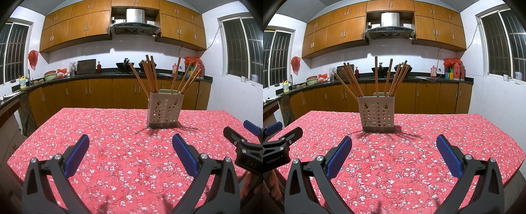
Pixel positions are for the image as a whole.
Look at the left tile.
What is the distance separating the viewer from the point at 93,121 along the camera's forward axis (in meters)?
0.42

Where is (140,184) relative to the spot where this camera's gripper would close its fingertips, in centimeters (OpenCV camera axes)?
(2.1, 13.1, 4.1)

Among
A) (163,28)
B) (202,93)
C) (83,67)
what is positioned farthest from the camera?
(83,67)

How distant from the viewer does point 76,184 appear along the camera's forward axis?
5.90 inches

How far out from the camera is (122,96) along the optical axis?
152.2cm

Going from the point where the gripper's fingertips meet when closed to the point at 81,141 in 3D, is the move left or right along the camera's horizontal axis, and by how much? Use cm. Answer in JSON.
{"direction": "left", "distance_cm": 4.9}

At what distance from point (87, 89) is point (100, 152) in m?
1.37

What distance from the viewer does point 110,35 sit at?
1447 millimetres

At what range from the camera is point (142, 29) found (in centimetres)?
138.3

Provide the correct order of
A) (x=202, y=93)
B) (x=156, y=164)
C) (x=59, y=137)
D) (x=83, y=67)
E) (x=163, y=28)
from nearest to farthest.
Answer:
(x=156, y=164) → (x=59, y=137) → (x=163, y=28) → (x=202, y=93) → (x=83, y=67)

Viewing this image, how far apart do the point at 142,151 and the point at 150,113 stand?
0.14 metres

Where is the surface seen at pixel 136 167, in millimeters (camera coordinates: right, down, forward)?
(12, 147, 217)

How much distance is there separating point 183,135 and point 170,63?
1990 millimetres

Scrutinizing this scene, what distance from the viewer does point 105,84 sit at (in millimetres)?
1433

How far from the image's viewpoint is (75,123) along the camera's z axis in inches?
15.35

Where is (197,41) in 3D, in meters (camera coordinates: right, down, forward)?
(1.354, -1.348, 1.391)

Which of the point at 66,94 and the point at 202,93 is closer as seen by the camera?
the point at 66,94

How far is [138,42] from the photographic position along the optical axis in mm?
1721

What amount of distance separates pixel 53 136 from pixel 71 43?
1984mm

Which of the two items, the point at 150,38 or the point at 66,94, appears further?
the point at 150,38

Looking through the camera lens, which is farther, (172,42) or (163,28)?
(172,42)

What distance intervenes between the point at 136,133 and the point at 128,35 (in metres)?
2.01

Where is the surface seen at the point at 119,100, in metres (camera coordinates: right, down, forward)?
(-0.181, -0.109, 1.541)

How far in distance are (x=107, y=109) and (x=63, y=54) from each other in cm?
212.5

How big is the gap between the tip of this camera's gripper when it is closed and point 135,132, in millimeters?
233

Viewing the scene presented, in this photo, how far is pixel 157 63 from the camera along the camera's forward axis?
188.9 cm

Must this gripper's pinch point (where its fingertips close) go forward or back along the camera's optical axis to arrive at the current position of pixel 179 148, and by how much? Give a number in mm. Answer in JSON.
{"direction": "back", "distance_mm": 41}
